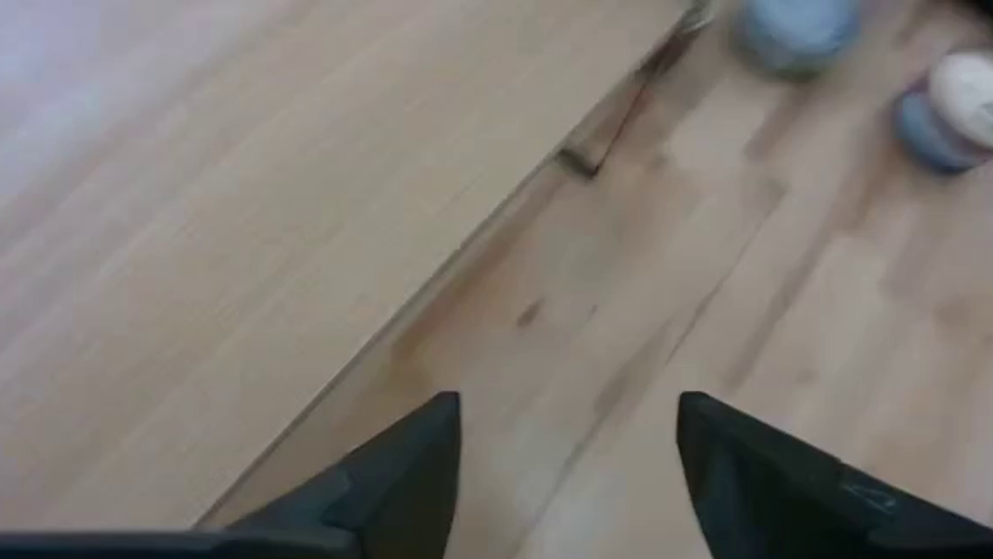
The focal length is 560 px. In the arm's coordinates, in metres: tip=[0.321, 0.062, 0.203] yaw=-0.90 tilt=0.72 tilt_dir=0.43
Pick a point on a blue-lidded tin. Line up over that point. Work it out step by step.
Blue-lidded tin: at (798, 32)
Spot straight below the gripper: (514, 449)
Offset right in the picture ≈ 0.234 m
Offset up in the picture ≈ 0.319 m
Picture right, in the arm's axes = (cos(yaw), sin(yaw)) = (cos(-0.90), sin(-0.90)) = (0.622, -0.783)
Picture up, in the arm's axes = (-sin(yaw), cos(yaw)) = (0.783, 0.622)
Move = offset right × picture right + offset up × picture up = 0.234 × (0.622, -0.783) + 0.319 × (0.783, 0.622) = (0.395, 0.015) m
Target = tip + move = (0.321, 0.062) + (0.395, 0.015) = (0.716, 0.077) m
Length of the move = √(0.395² + 0.015²) = 0.395 m
Lined up to begin with (within 0.02 m)? 0.395 ≥ 0.02, so no
